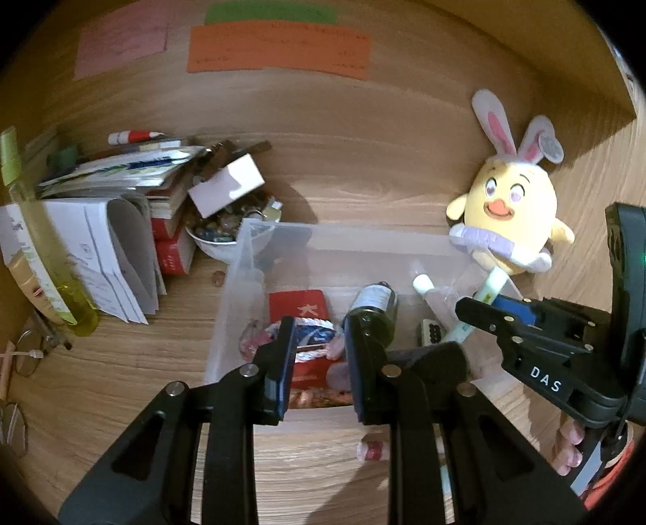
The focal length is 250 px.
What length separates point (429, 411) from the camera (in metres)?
0.056

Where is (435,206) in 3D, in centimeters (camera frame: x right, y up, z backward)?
(18.6, 9.0, -37.4)

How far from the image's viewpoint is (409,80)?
0.778ft

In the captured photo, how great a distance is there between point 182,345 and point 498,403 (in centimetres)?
30.5

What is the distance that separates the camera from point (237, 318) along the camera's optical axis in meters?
0.158

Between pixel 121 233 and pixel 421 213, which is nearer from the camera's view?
pixel 121 233

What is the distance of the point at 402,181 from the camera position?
13.23 inches

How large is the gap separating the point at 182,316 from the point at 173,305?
0.019m

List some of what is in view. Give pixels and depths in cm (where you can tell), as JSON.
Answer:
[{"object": "red card", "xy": [298, 307], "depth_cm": 22.9}, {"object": "yellow-green spray bottle", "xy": [40, 250]}, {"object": "loose tube", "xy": [371, 450], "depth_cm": 13.0}]

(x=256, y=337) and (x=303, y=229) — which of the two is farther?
(x=303, y=229)

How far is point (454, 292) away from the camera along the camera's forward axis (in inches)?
10.99

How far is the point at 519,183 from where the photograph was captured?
9.43 inches

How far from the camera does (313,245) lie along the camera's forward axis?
0.227 m

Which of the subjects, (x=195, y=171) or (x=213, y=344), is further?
(x=195, y=171)

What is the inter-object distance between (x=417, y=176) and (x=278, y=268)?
24.4cm

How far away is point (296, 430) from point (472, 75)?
1.506 feet

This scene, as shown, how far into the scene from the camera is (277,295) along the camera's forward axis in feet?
0.787

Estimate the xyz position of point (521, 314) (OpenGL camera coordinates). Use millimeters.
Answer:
(147, -40, -136)
